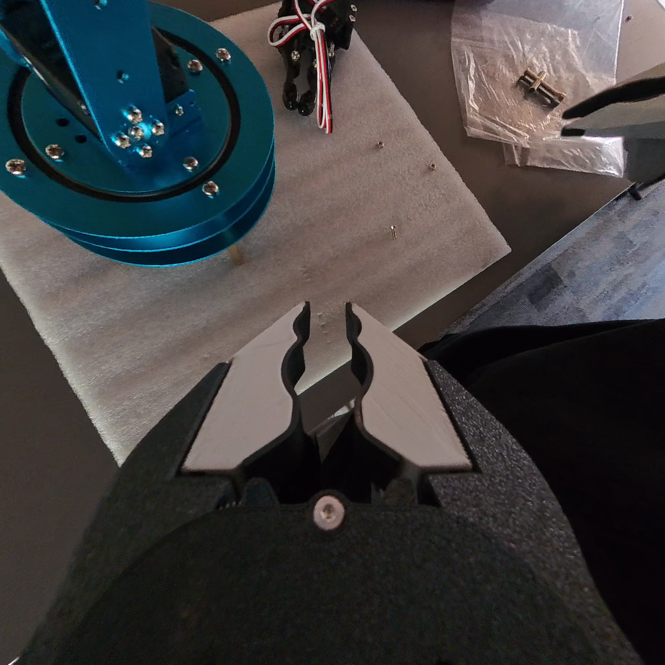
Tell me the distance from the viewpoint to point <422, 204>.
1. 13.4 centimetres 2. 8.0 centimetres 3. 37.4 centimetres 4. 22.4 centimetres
4. 22.4 centimetres
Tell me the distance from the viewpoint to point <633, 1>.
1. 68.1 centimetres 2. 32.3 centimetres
2. 32.3 centimetres
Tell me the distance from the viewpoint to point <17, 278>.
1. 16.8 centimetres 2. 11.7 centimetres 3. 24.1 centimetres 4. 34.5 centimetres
1. 16.8 centimetres
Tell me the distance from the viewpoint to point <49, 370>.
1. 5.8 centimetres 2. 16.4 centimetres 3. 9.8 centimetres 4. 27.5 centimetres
2. 16.4 centimetres
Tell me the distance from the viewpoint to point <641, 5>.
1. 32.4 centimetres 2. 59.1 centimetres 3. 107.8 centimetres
1. 32.4 centimetres
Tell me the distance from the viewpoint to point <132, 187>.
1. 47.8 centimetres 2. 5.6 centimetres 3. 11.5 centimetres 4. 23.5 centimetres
3. 11.5 centimetres
